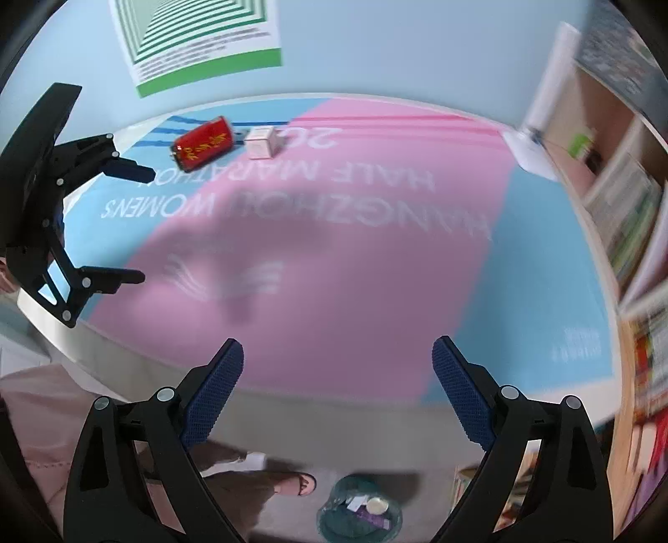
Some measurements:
Locate a red can with one point. Answer: (203, 143)
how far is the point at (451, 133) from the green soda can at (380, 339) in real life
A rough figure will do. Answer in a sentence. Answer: I'd need a view that shows the green soda can, and this one doesn't.
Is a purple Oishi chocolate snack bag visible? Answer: nope
Would you say the table cover at (375, 271) sits under 50cm away from the camera? Answer: yep
I'd like the distance from the camera to the point at (376, 176). A rough figure will do. Tell me briefly. Answer: I'd estimate 35cm.
